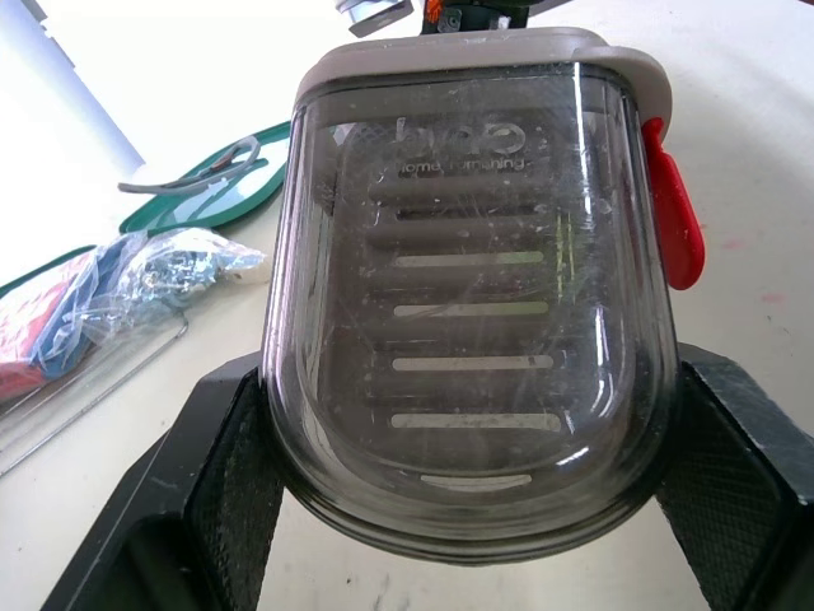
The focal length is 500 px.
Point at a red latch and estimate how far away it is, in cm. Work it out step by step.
Position in the image: (669, 203)
Edge pixels: (658, 118), (690, 287)
Span in pixels = √((690 - 658)² + (287 - 118)²) = 172 px
Physical span ≈ 3.3 cm
Distance = focal length × physical span / span in pixels = 500 × 3.3 / 172 = 9.6 cm
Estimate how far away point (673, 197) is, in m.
0.089
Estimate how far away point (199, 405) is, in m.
0.072
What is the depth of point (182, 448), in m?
0.063
